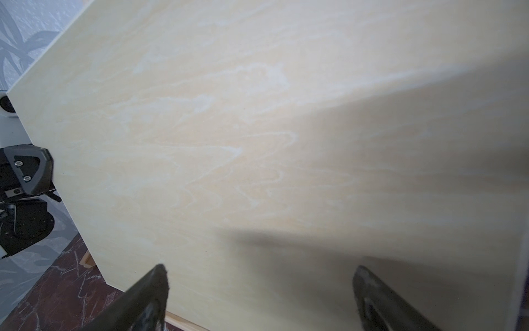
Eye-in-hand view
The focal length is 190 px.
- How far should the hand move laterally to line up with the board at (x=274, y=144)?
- 8 millimetres to the right
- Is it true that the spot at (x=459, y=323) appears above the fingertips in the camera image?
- no
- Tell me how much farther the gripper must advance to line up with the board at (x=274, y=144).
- 35 millimetres
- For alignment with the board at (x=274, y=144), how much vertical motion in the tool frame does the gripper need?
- 52 millimetres up
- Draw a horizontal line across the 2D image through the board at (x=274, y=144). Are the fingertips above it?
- no
